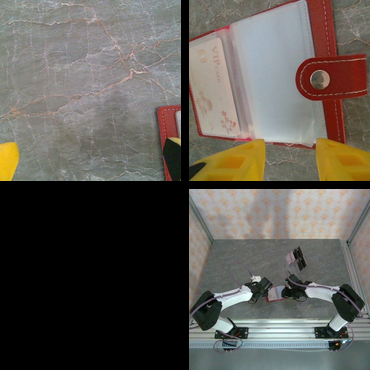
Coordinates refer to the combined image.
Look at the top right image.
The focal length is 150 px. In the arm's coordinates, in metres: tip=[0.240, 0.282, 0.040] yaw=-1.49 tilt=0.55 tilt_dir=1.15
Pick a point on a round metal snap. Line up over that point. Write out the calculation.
Round metal snap: at (319, 79)
Where the gripper would land: (299, 134)
Gap right in the image ≈ 0.019 m
Gap up in the image ≈ 0.043 m
Image right, in the arm's axes = (cos(yaw), sin(yaw)) = (cos(-1.49), sin(-1.49)) = (0.081, -0.997)
Image up, in the arm's axes = (-sin(yaw), cos(yaw)) = (0.997, 0.081)
Move = gap right × image right + gap up × image up = 0.019 × (0.081, -0.997) + 0.043 × (0.997, 0.081) = (0.044, -0.015) m
Goal = tip + move = (0.240, 0.282) + (0.044, -0.015) = (0.284, 0.267) m
Distance to move = √(0.044² + (-0.015)²) = 0.046 m
Lined up to begin with (within 0.02 m)? 0.046 ≥ 0.02, so no
